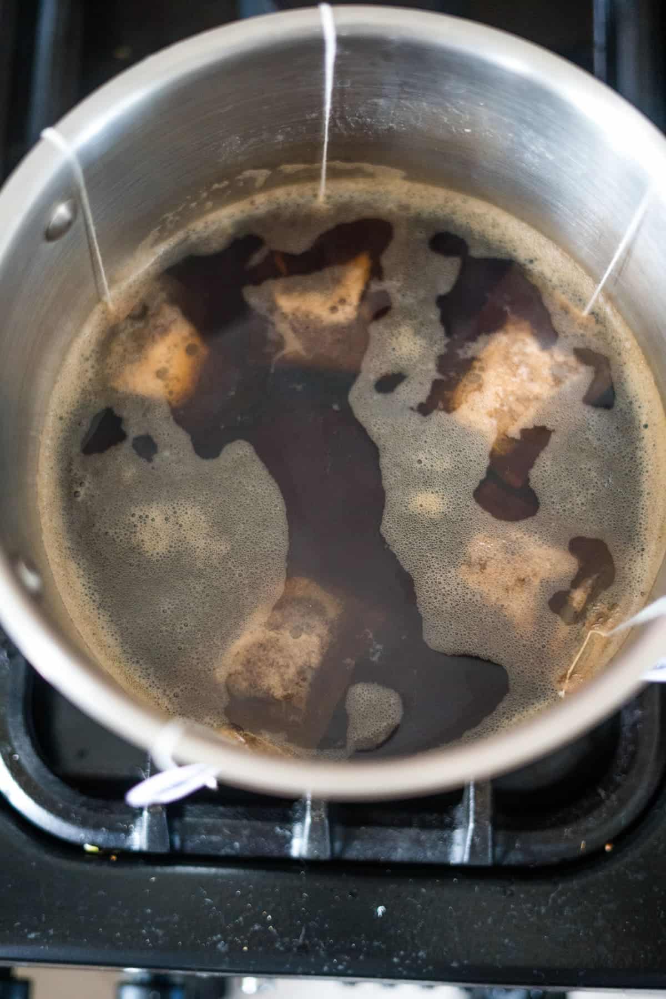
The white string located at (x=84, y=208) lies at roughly 47.6cm from the camera.
